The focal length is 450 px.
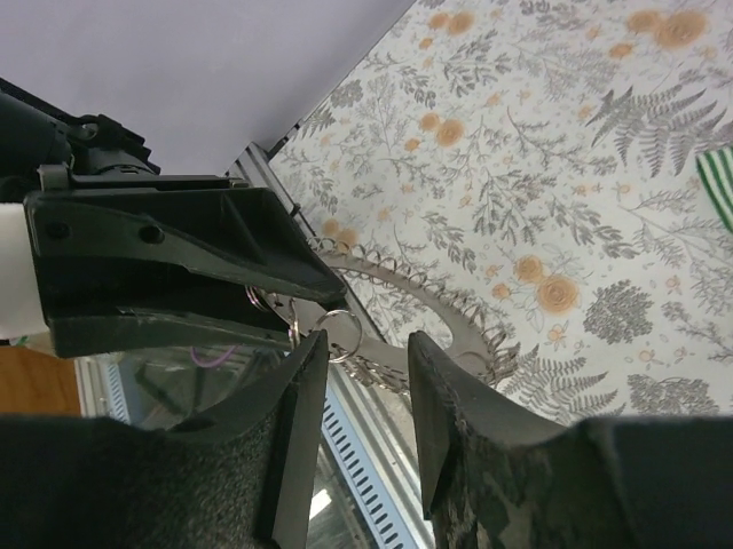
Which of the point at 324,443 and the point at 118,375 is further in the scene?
the point at 118,375

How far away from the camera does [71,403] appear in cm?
203.8

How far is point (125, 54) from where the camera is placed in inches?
24.69

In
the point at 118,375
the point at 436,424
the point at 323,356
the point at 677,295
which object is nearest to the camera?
the point at 436,424

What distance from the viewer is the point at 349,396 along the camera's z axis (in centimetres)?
55.2

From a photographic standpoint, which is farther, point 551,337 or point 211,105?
point 211,105

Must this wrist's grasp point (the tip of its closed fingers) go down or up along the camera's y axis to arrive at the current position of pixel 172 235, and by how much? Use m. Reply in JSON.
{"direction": "up", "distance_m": 0.036}

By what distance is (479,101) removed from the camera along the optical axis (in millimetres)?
581

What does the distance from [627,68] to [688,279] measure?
0.25 meters

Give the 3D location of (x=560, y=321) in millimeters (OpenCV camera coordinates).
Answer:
(191, 43, 450)

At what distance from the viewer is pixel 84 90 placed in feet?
2.08

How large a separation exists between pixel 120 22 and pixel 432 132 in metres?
0.45

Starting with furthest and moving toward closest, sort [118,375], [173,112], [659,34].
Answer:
[118,375], [173,112], [659,34]

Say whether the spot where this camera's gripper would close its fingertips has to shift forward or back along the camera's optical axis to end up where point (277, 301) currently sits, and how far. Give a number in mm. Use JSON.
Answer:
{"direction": "forward", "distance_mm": 49}

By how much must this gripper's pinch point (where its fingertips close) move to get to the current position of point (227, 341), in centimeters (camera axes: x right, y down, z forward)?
(-6.2, 0.9, 4.8)

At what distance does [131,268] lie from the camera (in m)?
0.20

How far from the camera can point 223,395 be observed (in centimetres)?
67.4

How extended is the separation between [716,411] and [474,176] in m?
0.34

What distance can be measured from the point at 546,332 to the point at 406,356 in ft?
1.04

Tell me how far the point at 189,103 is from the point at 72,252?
63.3 cm

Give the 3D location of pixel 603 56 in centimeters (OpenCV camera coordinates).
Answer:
(26.7, -25.6, 50.9)

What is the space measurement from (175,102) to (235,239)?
0.62 metres

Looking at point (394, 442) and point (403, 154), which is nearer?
point (394, 442)

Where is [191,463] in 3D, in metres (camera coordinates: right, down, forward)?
(-0.018, 0.018, 0.045)

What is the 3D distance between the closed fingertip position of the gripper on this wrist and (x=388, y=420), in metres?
0.40

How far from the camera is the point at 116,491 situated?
3.2cm

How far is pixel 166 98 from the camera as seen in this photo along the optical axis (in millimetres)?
696
